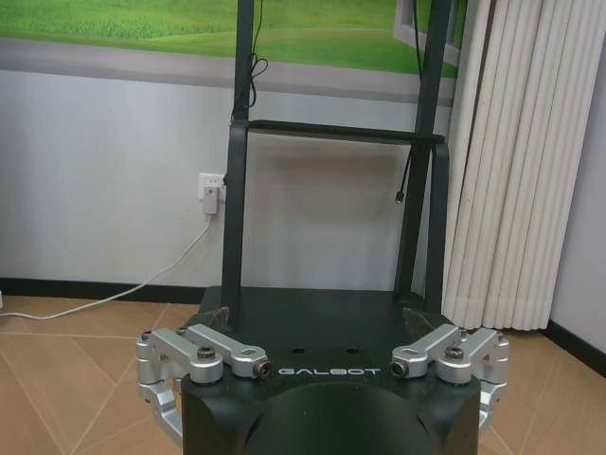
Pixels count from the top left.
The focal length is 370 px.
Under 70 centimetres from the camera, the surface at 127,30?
nope
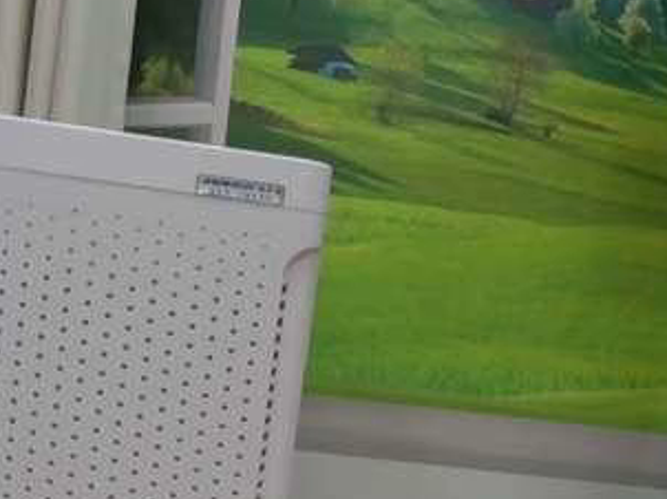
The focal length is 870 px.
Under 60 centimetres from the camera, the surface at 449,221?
nope
